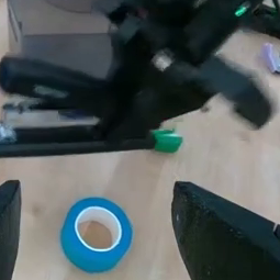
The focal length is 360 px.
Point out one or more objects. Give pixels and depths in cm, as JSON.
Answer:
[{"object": "black stapler", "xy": [50, 125], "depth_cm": 26.9}]

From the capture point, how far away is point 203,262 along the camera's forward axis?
9.3 cm

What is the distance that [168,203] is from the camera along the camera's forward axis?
390 millimetres

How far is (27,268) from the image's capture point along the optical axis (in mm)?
295

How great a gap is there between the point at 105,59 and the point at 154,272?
26.7 centimetres

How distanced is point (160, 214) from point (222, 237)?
0.978ft

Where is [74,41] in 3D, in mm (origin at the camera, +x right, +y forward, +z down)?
(-97, 514, -146)

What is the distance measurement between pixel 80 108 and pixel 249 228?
0.660 feet

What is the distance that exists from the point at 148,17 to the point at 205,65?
54mm

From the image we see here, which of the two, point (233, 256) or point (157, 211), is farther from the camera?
point (157, 211)

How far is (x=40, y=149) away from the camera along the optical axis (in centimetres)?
26.8

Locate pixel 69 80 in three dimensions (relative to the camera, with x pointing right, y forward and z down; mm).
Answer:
(-50, 250, -43)

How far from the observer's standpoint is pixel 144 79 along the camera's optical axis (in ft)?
0.899

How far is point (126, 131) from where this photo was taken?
0.968 ft

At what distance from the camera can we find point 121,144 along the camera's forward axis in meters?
0.310

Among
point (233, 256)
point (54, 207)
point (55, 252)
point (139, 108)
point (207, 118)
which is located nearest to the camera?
point (233, 256)

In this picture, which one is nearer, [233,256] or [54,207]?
[233,256]

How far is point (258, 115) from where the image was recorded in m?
0.247
